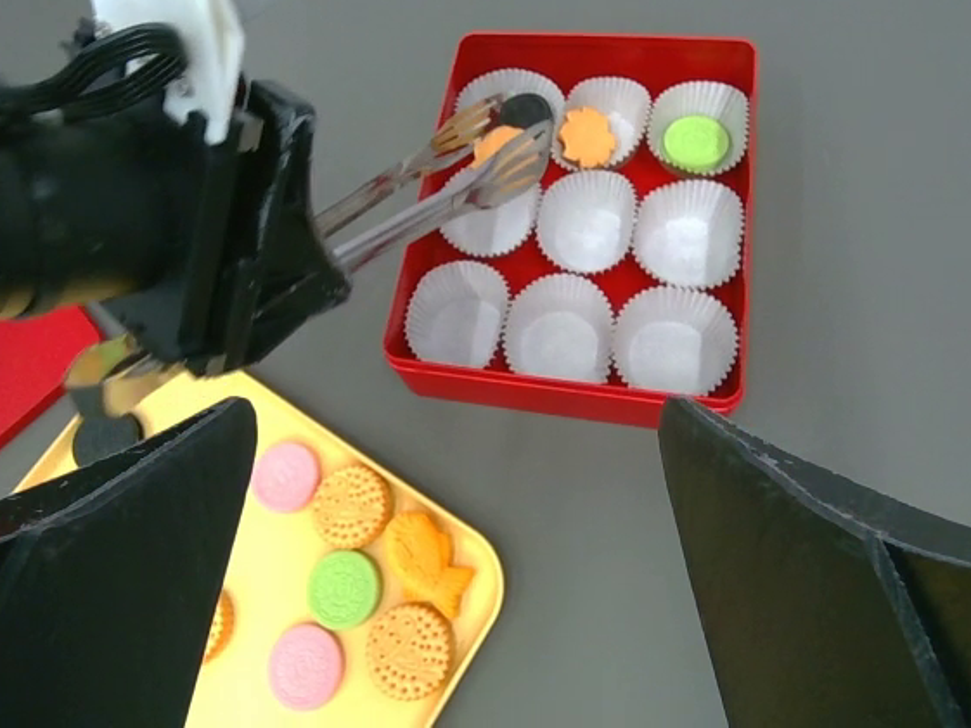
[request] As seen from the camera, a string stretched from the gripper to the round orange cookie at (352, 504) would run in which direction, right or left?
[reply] Left.
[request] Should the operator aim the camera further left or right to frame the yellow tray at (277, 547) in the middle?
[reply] Left.
